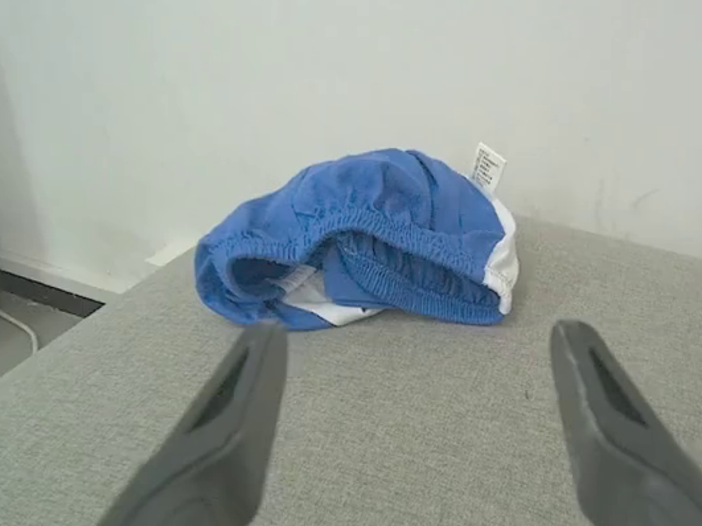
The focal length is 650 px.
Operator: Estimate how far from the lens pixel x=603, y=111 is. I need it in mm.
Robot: That's 559 millimeters.
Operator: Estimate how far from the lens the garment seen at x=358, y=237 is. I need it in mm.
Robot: That's 349 millimeters.
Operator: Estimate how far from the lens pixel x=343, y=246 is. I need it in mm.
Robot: That's 351 millimeters.
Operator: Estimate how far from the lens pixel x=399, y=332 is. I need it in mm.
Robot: That's 360 millimeters.
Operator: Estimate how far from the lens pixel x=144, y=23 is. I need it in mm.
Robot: That's 748 millimeters.
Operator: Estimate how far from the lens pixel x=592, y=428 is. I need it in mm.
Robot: That's 79 millimeters.
